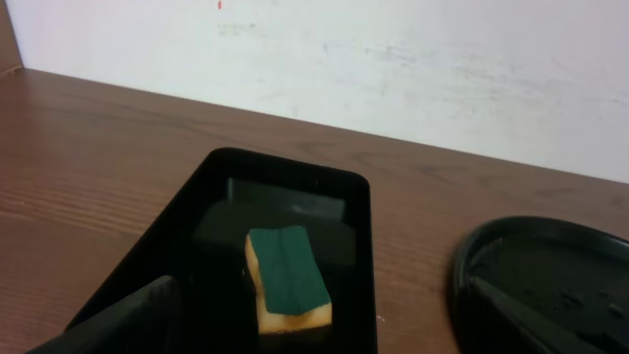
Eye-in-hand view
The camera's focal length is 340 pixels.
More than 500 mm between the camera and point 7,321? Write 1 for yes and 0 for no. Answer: 0
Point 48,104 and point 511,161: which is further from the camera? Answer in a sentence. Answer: Of the pair point 48,104 and point 511,161, the one farther out is point 511,161.
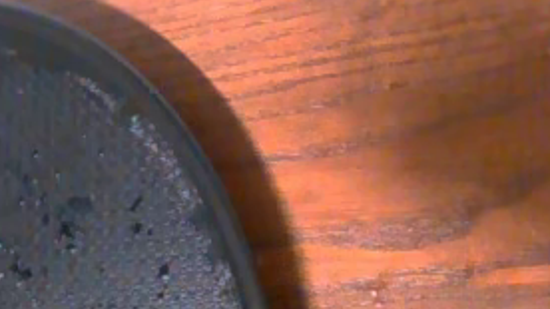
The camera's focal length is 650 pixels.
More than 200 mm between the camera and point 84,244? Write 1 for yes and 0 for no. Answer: 1
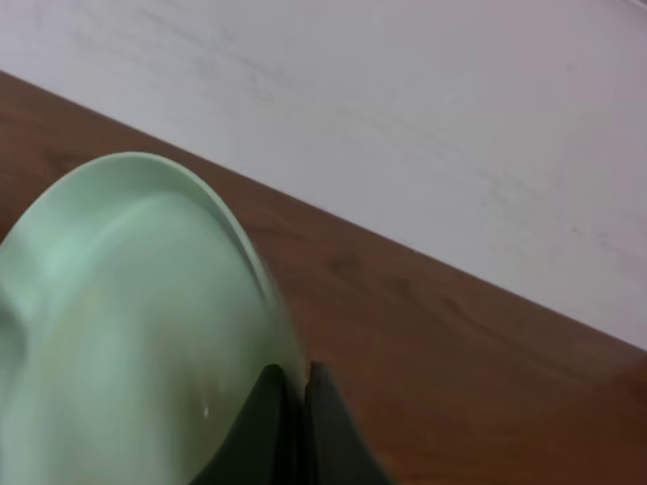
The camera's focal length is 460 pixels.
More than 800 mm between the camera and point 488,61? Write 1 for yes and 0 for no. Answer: 0
